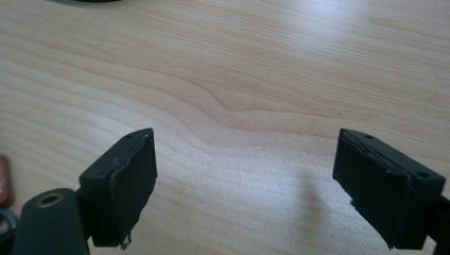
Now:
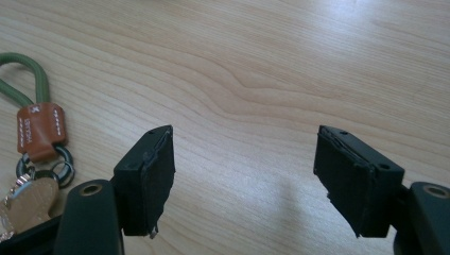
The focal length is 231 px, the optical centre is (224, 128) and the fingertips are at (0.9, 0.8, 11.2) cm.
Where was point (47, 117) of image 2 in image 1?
out of view
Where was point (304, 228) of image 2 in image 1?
out of view
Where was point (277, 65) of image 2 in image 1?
[265, 80]
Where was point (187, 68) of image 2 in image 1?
[158, 91]
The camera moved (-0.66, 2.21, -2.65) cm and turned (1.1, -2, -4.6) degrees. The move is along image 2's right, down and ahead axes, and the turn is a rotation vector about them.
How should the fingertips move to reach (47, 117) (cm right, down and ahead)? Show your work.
Match in image 1: out of view, so can't triangulate
Estimated depth ≈ 14.7 cm
Right of the camera = (x − centre x) × depth ÷ focal length = (47 − 224) × 14.7 ÷ 231 = -11.3 cm
Down from the camera = (y − centre y) × depth ÷ focal length = (117 − 128) × 14.7 ÷ 231 = -0.7 cm
Offset = (right, down, depth) − fingertips = (-11.3, -0.7, 14.7) − (0.9, 0.8, 11.2) = (-12.2, -1.5, 3.5) cm
Between the fingers? no
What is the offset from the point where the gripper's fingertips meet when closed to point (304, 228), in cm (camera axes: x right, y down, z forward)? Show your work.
Match in image 1: out of view, so can't triangulate
Estimated depth ≈ 12.2 cm
Right of the camera = (x − centre x) × depth ÷ focal length = (304 − 224) × 12.2 ÷ 231 = 4.2 cm
Down from the camera = (y − centre y) × depth ÷ focal length = (228 − 128) × 12.2 ÷ 231 = 5.3 cm
Offset = (right, down, depth) − fingertips = (4.2, 5.3, 12.2) − (0.9, 0.8, 11.2) = (3.3, 4.5, 1.0) cm
Between the fingers? no
